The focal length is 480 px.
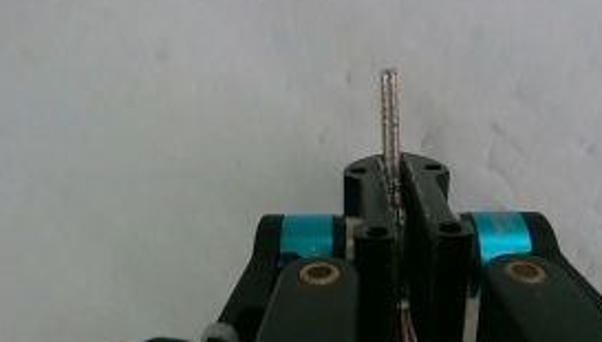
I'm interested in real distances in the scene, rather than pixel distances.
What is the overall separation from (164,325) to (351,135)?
7.5cm

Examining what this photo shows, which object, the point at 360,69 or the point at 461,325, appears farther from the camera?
the point at 360,69

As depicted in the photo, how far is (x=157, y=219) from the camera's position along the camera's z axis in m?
0.141

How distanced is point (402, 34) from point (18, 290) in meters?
0.134

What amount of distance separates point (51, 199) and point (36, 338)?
4.0 centimetres

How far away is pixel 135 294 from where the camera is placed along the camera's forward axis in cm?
13.9

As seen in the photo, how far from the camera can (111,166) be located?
14.6 cm

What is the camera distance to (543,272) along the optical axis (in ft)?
0.218

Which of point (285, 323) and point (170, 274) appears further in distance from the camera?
point (170, 274)

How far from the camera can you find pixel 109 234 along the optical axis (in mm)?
143

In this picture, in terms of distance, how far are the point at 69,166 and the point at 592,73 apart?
0.507ft

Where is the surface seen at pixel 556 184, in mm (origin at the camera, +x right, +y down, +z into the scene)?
(71, 4, 127)

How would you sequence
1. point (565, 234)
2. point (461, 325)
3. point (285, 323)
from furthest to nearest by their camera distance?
1. point (565, 234)
2. point (461, 325)
3. point (285, 323)

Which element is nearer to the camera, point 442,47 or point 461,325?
point 461,325

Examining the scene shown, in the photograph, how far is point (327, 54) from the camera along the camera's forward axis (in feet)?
0.467

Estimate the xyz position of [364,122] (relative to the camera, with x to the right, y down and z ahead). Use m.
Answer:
(0.019, -0.014, 0.137)

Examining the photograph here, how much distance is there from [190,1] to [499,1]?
9.3 centimetres

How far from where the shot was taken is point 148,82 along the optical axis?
0.149 metres

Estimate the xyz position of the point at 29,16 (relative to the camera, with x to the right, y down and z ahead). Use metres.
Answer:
(-0.085, -0.049, 0.158)

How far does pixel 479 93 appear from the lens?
134 millimetres

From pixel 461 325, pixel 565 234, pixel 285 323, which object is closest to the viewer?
pixel 285 323

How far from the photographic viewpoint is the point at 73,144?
0.488 ft

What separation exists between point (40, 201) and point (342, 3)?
10.7 centimetres
